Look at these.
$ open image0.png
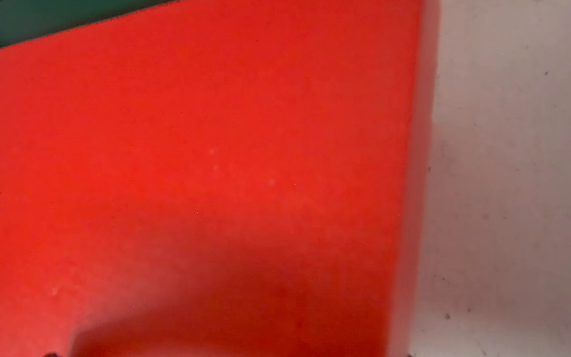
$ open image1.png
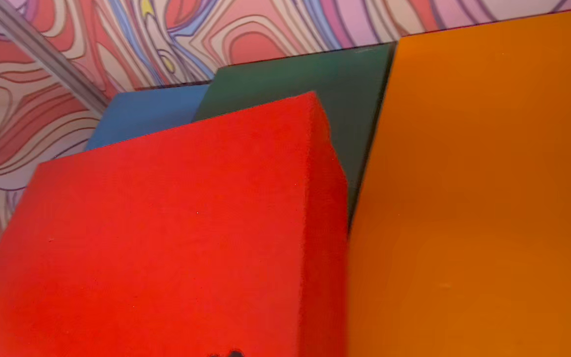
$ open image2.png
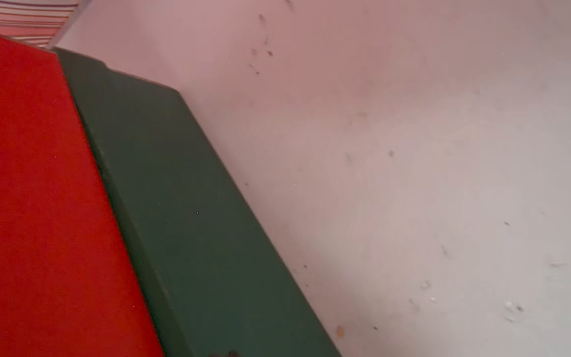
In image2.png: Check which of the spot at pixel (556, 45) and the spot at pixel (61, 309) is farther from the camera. As for the spot at pixel (556, 45) and the spot at pixel (61, 309), the farther away is the spot at pixel (556, 45).
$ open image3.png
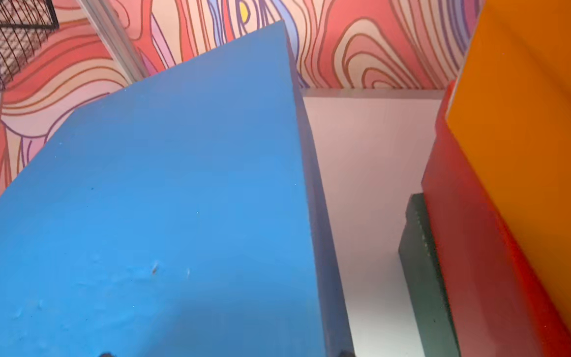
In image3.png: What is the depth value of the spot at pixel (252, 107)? The distance from the camera to the spot at pixel (252, 107) is 184 mm.
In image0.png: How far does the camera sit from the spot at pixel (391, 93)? The distance between the lens and the spot at pixel (391, 93) is 68 mm.
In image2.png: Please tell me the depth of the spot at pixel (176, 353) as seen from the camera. The spot at pixel (176, 353) appears at a camera distance of 146 mm.
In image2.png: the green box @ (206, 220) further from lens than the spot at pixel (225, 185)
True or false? false
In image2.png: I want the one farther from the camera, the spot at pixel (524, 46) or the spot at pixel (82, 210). Comparing the spot at pixel (524, 46) with the spot at pixel (82, 210), the object at greater depth is the spot at pixel (524, 46).
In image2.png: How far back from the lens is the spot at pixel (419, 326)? The camera is separated from the spot at pixel (419, 326) by 210 mm.
